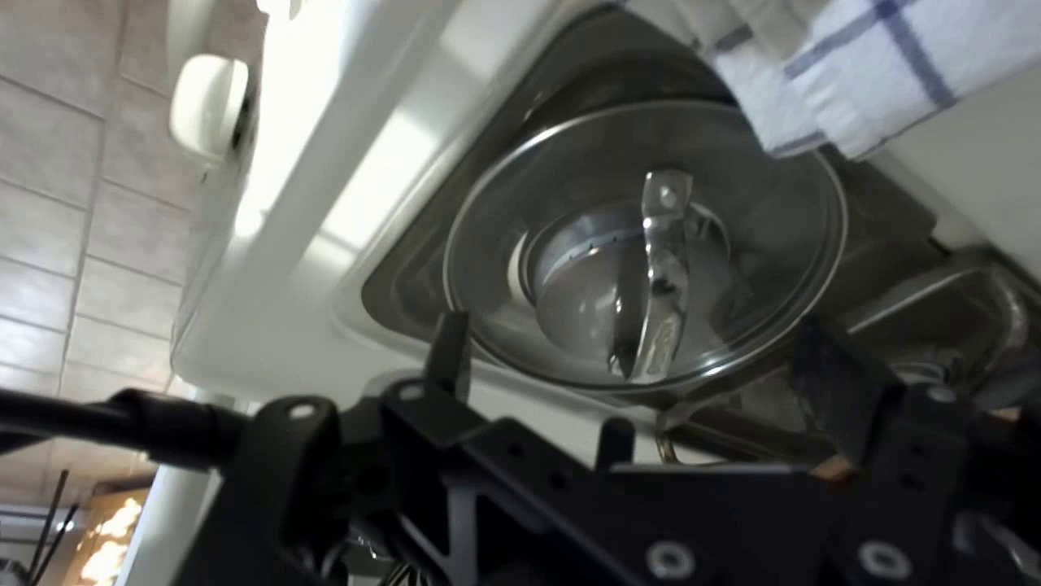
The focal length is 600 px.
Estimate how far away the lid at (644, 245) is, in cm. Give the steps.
Actual size: about 17.7 cm
Endpoints: (444, 280), (845, 211)
Size in pixels = sqrt((845 - 444)^2 + (280 - 211)^2) = 407 px
Distance from the camera = focal length * actual size / size in pixels = 600 * 17.7 / 407 = 26.1 cm
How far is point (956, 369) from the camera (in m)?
0.352
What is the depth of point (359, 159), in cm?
21.3
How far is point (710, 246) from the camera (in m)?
0.265
